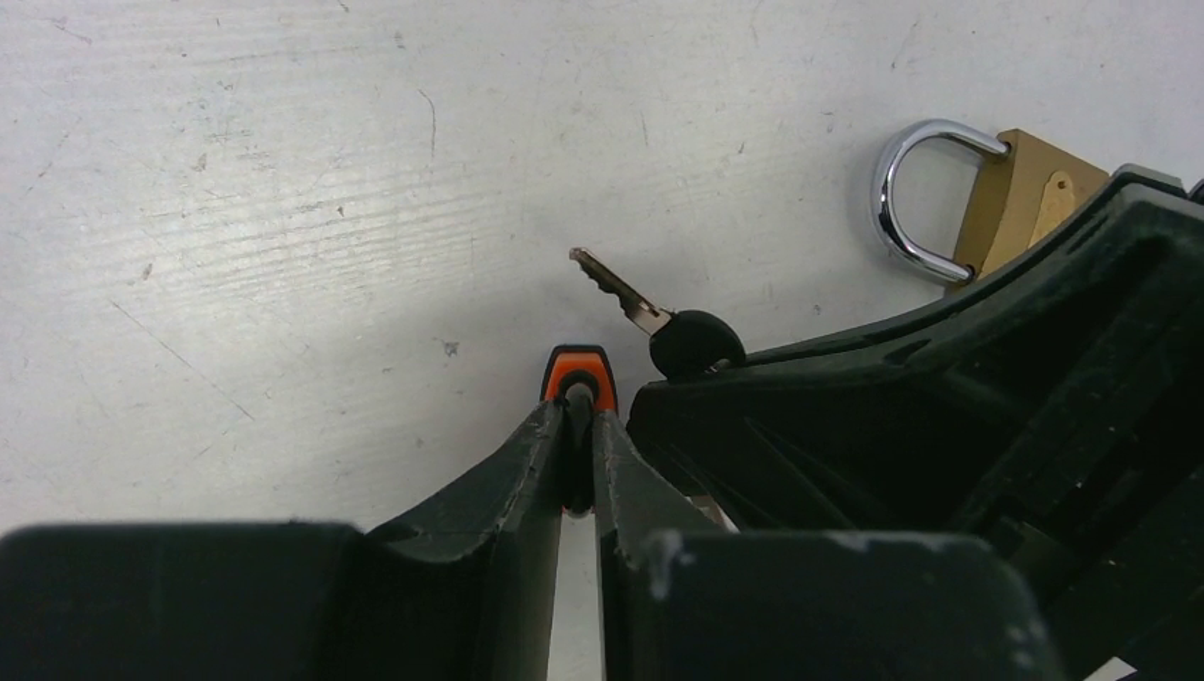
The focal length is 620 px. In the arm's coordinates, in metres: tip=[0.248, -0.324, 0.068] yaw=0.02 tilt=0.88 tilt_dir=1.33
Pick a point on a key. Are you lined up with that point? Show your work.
Key: pixel (696, 346)
Spot straight below the gripper: (576, 417)
Error right in the picture ≈ 0.033 m
Error up in the picture ≈ 0.017 m
Picture right, in the arm's axes = (cos(yaw), sin(yaw)) = (cos(0.02), sin(0.02)) = (1.000, 0.020)
Picture up, in the arm's axes = (-sin(yaw), cos(yaw)) = (-0.020, 1.000)
Move = error right × picture right + error up × picture up = 0.033 × (1.000, 0.020) + 0.017 × (-0.020, 1.000) = (0.033, 0.018) m
New position = tip + move = (0.248, -0.324) + (0.033, 0.018) = (0.281, -0.306) m
Length of the move = √(0.033² + 0.018²) = 0.038 m
Lined up (within 0.02 m)? 0.038 ≥ 0.02, so no
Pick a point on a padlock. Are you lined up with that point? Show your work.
Padlock: pixel (1034, 183)
Spot straight below the gripper: (576, 417)
Error right in the picture ≈ 0.186 m
Error up in the picture ≈ 0.075 m
Picture right, in the arm's axes = (cos(yaw), sin(yaw)) = (cos(0.02), sin(0.02)) = (1.000, 0.020)
Picture up, in the arm's axes = (-sin(yaw), cos(yaw)) = (-0.020, 1.000)
Move = error right × picture right + error up × picture up = 0.186 × (1.000, 0.020) + 0.075 × (-0.020, 1.000) = (0.184, 0.079) m
New position = tip + move = (0.248, -0.324) + (0.184, 0.079) = (0.432, -0.245) m
Length of the move = √(0.184² + 0.079²) = 0.200 m
Lined up (within 0.02 m)? 0.200 ≥ 0.02, so no
